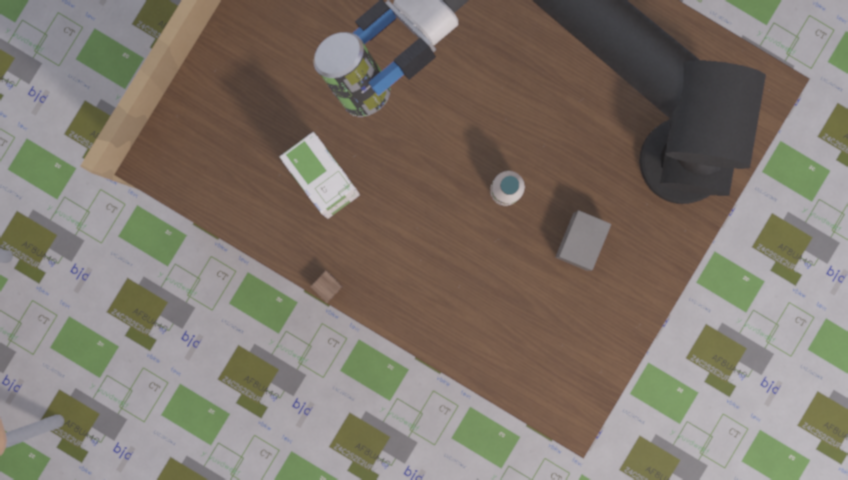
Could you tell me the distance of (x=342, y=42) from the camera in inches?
74.74

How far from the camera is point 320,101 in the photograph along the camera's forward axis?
7.515 ft

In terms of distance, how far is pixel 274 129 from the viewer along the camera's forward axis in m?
2.288

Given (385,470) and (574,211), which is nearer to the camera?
(574,211)

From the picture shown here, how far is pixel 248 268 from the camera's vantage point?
3.061 meters

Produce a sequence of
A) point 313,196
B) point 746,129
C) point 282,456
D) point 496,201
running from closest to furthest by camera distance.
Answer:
point 746,129, point 313,196, point 496,201, point 282,456

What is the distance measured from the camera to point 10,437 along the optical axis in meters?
2.652

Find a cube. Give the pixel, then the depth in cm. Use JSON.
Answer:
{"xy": [326, 286], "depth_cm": 224.3}

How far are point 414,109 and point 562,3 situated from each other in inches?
19.51

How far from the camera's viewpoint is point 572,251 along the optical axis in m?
2.214

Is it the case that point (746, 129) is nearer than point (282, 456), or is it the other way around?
point (746, 129)

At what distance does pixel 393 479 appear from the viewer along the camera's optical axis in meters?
3.046

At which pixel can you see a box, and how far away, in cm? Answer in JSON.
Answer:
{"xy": [319, 175], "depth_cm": 211.4}

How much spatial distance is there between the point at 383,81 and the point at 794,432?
157.8 centimetres

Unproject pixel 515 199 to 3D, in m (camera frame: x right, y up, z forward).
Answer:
(0.145, 0.064, 2.202)

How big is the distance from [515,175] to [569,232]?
0.127 metres

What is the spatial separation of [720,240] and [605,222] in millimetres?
928

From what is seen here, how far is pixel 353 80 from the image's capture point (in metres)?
1.892

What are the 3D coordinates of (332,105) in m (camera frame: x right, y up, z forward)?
(-0.151, 0.222, 2.290)
